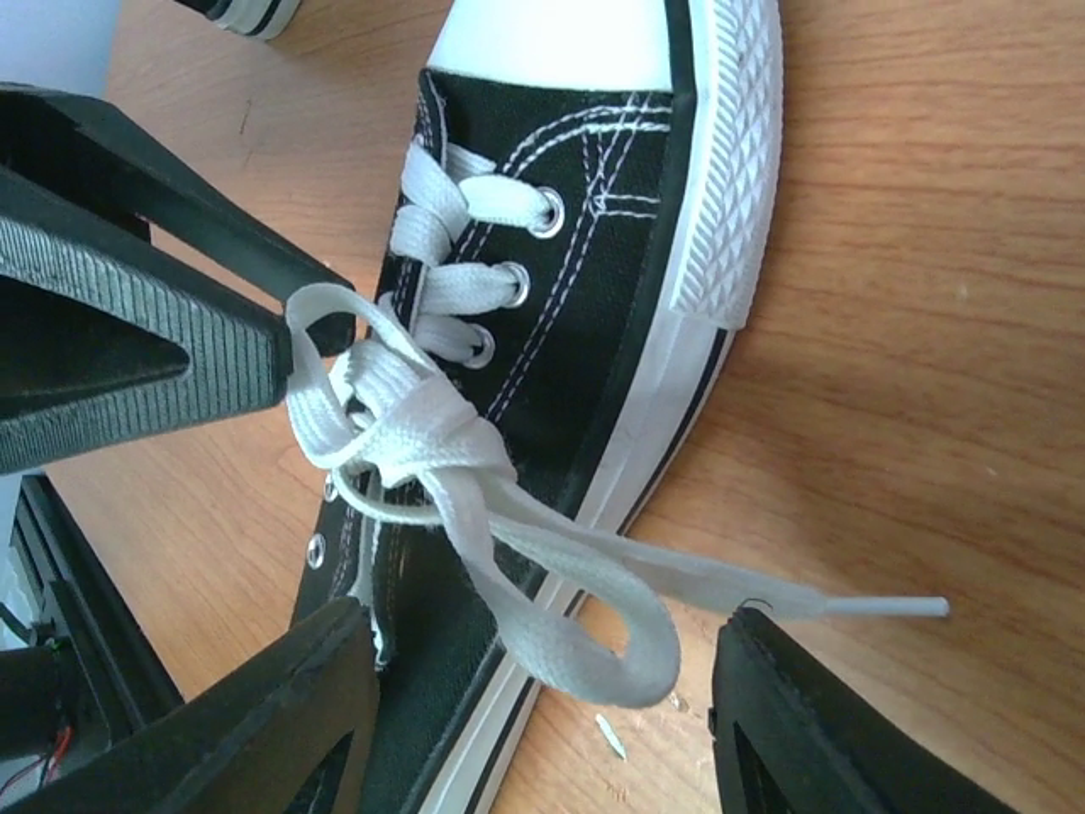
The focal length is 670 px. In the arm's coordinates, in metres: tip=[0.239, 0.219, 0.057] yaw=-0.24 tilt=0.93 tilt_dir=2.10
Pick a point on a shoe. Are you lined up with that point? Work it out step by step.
Shoe: at (585, 211)
Where the gripper would land if lowered vertically: (550, 641)
Offset right in the picture ≈ -0.005 m (as if seen from straight overhead; perspective puts the point's pixel right of the landing spot)
Offset up in the picture ≈ 0.073 m
Picture right, in the arm's axes = (cos(yaw), sin(yaw)) = (cos(-0.24), sin(-0.24)) = (0.971, -0.238)
Picture up, in the arm's axes = (-sin(yaw), cos(yaw)) = (0.238, 0.971)
Move = offset right · picture right + offset up · picture up = -0.005 · (0.971, -0.238) + 0.073 · (0.238, 0.971) = (0.013, 0.072) m
Goal = tip + move = (0.239, 0.219) + (0.013, 0.072) = (0.252, 0.291) m
Length of the move = √(0.013² + 0.072²) = 0.073 m
Lined up (within 0.02 m)? 0.073 ≥ 0.02, so no
